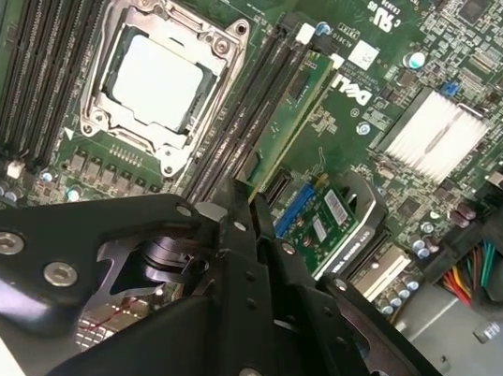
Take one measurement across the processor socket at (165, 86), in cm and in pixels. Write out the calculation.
Physical span ≈ 7.8 cm
Edges: (92, 65), (222, 103)
Apparent span = sqrt((222 - 92)^2 + (103 - 65)^2) = 135 px
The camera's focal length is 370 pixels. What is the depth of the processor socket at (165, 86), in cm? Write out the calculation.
Distance = focal length * physical span / apparent span = 370 * 7.8 / 135 = 21.4 cm
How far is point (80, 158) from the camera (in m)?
0.235
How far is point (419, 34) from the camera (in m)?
0.200
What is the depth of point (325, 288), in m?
0.121
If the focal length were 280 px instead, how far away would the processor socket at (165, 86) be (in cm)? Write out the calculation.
Distance = focal length * physical span / apparent span = 280 * 7.8 / 135 = 16.2 cm
